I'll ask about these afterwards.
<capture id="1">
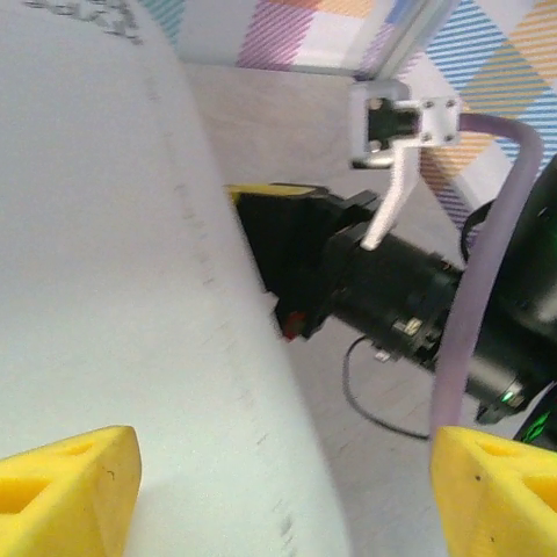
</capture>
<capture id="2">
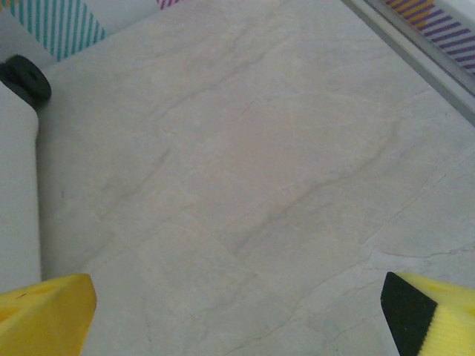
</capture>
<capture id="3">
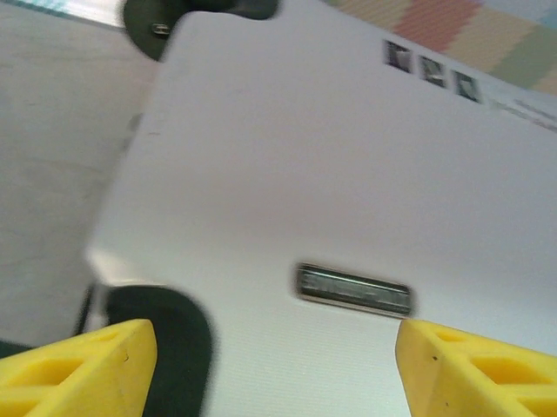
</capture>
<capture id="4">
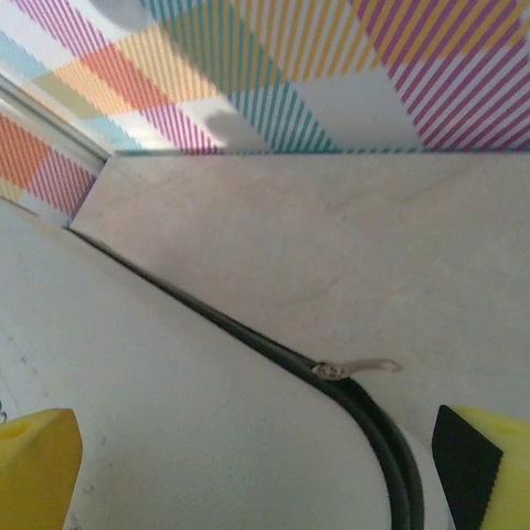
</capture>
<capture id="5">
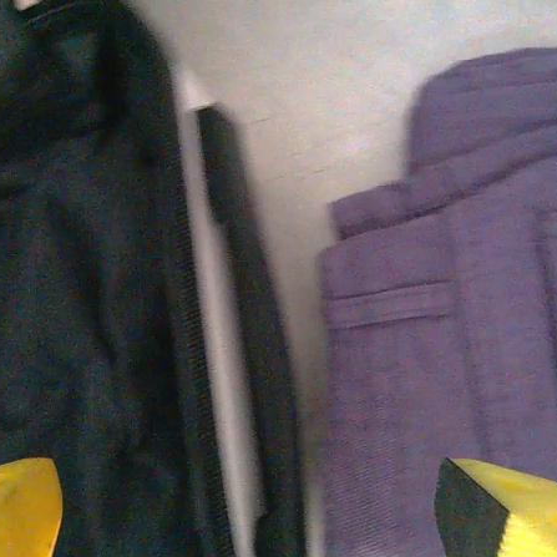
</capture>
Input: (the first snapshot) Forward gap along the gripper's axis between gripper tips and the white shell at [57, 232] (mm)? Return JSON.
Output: {"answer_mm": 51}
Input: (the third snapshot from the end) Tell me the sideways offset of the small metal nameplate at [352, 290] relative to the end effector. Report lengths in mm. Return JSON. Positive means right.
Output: {"right_mm": 32}
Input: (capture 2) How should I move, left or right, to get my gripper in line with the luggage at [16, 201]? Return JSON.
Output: {"answer": "left"}
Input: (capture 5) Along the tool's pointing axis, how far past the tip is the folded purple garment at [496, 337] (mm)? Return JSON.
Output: {"answer_mm": 95}
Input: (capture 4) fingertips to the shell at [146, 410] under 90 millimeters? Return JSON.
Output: {"answer": true}
